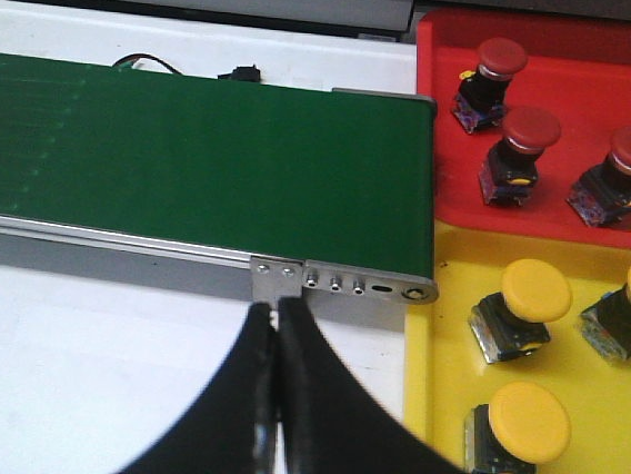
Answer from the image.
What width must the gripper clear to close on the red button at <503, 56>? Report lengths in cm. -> Something like 3.6 cm.
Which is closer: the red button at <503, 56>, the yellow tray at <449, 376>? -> Pretty sure it's the yellow tray.
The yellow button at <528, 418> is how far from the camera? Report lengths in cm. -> Estimated at 26.6 cm.
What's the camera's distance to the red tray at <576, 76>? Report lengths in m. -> Its depth is about 0.518 m.
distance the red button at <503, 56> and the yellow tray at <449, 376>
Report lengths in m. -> Just about 0.240 m.
